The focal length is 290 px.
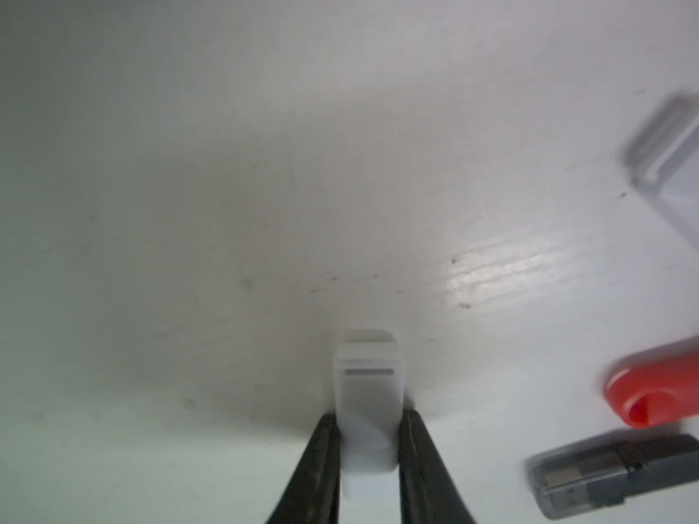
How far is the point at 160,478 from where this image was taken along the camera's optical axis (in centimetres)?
10.4

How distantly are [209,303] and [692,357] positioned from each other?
12.5 cm

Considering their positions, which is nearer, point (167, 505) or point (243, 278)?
point (243, 278)

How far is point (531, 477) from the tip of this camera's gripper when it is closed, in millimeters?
58

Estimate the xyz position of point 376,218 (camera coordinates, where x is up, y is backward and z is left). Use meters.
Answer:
(0.009, -0.062, -0.006)

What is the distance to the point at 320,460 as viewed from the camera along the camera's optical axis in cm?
7.3

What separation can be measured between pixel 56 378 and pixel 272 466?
64 mm

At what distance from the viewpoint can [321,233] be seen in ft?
0.21

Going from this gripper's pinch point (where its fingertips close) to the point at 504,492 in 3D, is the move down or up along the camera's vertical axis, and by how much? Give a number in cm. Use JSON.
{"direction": "down", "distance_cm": 2.8}

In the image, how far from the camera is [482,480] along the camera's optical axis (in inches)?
3.91

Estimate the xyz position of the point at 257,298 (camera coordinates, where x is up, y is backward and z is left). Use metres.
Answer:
(-0.008, -0.072, 0.022)

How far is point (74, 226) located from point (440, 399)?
0.316 feet

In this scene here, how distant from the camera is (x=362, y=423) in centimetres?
8.2

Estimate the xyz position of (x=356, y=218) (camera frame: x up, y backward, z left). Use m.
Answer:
(0.009, -0.062, -0.002)

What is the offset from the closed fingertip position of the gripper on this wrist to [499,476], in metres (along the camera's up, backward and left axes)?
(-0.020, -0.003, -0.044)

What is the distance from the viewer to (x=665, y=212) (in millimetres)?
56

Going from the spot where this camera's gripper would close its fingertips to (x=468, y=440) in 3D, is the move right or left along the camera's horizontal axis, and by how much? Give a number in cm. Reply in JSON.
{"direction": "right", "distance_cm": 2.9}

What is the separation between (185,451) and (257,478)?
0.02 m

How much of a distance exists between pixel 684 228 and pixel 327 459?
0.313ft

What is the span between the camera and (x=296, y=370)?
81mm

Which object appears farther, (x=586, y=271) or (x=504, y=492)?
(x=504, y=492)

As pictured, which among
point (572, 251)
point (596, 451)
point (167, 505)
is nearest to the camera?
point (572, 251)

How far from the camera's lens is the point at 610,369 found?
0.08m

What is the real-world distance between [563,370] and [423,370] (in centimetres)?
3.9

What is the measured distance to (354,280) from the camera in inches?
2.70

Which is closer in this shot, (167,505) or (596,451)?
(596,451)

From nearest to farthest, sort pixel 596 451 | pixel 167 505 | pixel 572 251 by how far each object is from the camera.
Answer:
1. pixel 572 251
2. pixel 596 451
3. pixel 167 505
